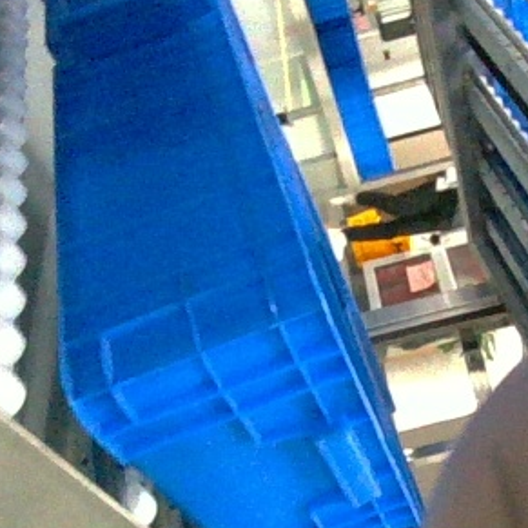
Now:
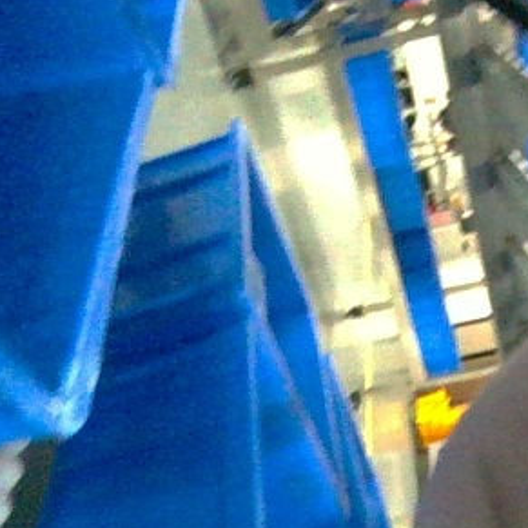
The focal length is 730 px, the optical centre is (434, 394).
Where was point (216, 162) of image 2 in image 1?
out of view
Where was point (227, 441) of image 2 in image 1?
[219, 100]
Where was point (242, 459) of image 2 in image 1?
[237, 111]
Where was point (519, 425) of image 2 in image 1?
on the gripper
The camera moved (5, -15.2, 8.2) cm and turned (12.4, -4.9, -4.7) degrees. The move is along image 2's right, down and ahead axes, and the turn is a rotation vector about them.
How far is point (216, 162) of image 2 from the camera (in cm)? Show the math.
Match in image 1: out of view, so can't triangulate
Depth by eye ≈ 90.4 cm
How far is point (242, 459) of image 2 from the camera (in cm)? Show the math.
Match in image 1: (237, 111)
Lens distortion: small
Without the rotation = (237, 111) rotated by (-12.4, 4.9, 4.7) degrees = (328, 273)
Disparity in y = 273 - 459 = -186 px
Pixels from centre = 273 - 394 = -121 px
Depth = (focal length * move down - pixels from centre * move ahead) / disparity = (730 * (-15.2) - (-121) * 8.2) / (-186) = (-11096 - (-992.2)) / (-186) = -10103.8 / (-186) = 54.3 cm
